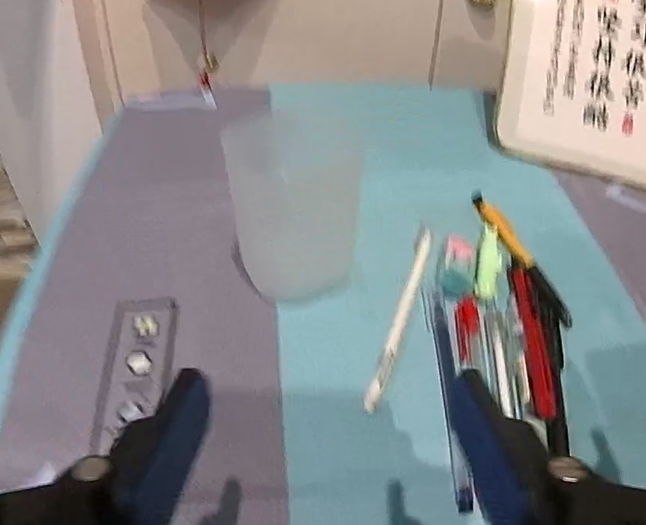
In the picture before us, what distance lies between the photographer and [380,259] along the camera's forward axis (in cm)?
30.9

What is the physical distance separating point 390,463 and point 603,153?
358mm

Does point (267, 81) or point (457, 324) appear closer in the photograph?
point (457, 324)

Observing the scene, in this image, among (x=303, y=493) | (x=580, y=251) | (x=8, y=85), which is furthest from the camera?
(x=8, y=85)

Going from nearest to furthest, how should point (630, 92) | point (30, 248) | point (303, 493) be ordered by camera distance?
point (303, 493) → point (630, 92) → point (30, 248)

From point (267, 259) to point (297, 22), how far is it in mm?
519

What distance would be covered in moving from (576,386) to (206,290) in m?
0.24

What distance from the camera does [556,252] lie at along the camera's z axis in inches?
12.47

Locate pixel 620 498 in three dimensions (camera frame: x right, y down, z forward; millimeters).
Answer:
(55, 44, 65)

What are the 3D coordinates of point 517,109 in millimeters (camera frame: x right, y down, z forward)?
(181, -144, 388)

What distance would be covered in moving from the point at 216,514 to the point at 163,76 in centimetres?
68.0

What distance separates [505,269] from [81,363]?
0.927 feet

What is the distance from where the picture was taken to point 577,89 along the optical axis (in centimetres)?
36.6

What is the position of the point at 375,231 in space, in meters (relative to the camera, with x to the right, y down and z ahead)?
(0.038, -0.022, 0.328)

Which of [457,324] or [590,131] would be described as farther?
[590,131]

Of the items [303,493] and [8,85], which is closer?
[303,493]

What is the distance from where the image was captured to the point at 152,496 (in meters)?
0.08

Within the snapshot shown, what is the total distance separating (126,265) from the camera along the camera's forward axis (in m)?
0.30

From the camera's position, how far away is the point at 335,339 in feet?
0.86

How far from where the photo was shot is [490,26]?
630 millimetres

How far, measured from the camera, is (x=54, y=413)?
217 millimetres

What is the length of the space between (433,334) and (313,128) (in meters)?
0.14

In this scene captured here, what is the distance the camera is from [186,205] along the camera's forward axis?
34.5 cm
